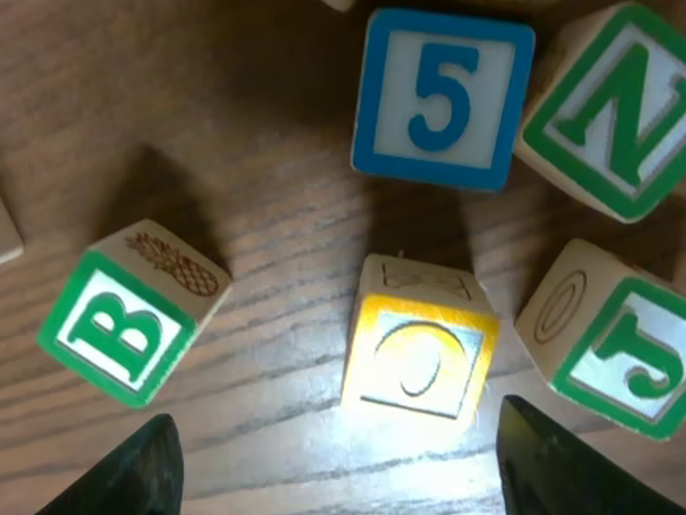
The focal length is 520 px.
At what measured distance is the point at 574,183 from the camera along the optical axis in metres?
0.099

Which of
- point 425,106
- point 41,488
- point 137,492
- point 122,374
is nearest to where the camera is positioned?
point 137,492

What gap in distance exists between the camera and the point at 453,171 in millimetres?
99

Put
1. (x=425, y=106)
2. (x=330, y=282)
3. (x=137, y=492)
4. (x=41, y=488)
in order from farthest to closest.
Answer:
(x=41, y=488), (x=330, y=282), (x=425, y=106), (x=137, y=492)

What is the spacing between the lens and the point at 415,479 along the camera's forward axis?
0.156m

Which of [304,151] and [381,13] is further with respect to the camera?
[304,151]

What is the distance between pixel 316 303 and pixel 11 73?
0.099m

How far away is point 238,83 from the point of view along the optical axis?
12.7 centimetres

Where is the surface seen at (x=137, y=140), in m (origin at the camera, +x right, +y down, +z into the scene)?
(-0.054, -0.031, 0.132)

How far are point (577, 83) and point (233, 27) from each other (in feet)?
0.257

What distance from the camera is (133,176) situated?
13.5 centimetres

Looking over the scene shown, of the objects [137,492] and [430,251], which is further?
[430,251]

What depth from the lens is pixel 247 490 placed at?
0.162 meters

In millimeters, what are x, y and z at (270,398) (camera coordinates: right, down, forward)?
(-22, 42, 152)

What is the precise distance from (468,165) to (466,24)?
0.025 m

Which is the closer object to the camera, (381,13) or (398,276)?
(381,13)

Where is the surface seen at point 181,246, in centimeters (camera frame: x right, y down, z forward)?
(-4.3, -0.3, 13.6)

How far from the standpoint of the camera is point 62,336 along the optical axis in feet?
0.380

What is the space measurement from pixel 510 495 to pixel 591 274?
51 mm

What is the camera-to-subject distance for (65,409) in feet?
0.516

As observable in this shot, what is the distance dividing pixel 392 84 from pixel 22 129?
0.333 feet

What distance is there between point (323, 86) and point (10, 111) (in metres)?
0.083

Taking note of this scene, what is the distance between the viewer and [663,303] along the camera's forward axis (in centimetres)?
10.5
